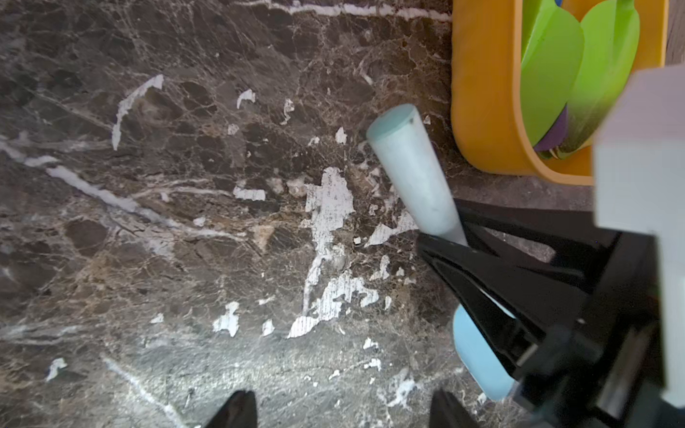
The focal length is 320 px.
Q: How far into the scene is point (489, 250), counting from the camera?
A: 18.6 cm.
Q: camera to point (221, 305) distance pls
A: 18.4 cm.
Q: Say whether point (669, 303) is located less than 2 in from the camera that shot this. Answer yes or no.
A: No.
